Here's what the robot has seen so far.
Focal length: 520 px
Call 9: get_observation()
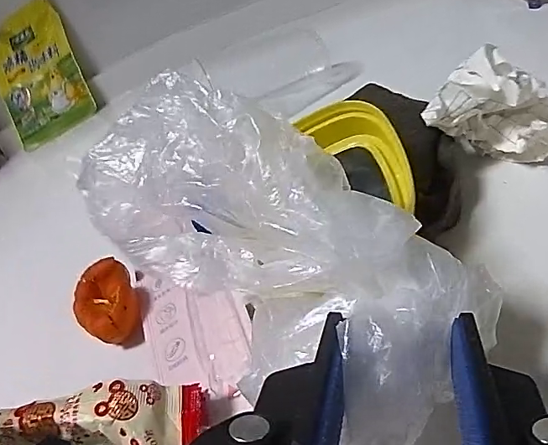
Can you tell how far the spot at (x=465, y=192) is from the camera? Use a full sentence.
From the lens, the spot at (x=465, y=192) is about 234 mm away.

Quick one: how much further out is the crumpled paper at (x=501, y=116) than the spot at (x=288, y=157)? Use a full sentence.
How much farther the crumpled paper at (x=501, y=116) is than the spot at (x=288, y=157) from the camera: 80 mm.

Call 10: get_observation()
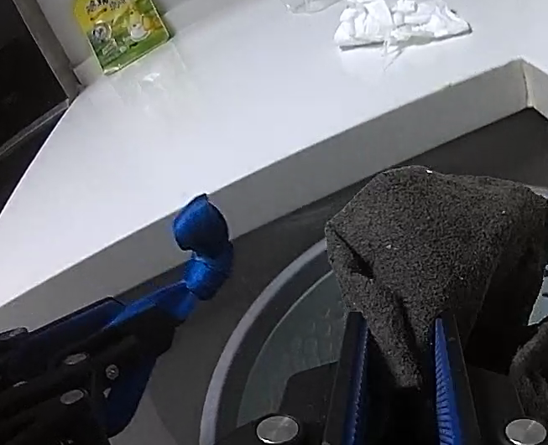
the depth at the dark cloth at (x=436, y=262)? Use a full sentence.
The distance from the camera to the dark cloth at (x=436, y=262) comes out to 121 mm.

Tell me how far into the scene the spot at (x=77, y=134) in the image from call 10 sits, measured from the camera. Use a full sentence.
The camera is separated from the spot at (x=77, y=134) in the image from call 10 by 593 mm.

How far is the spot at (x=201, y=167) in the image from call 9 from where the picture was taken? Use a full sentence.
In camera coordinates, the spot at (x=201, y=167) in the image from call 9 has a depth of 143 mm.

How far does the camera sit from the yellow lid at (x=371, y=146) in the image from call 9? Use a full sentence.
The yellow lid at (x=371, y=146) in the image from call 9 sits 207 mm from the camera.

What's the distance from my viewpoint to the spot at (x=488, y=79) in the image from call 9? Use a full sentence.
The distance from the camera to the spot at (x=488, y=79) in the image from call 9 is 210 mm.

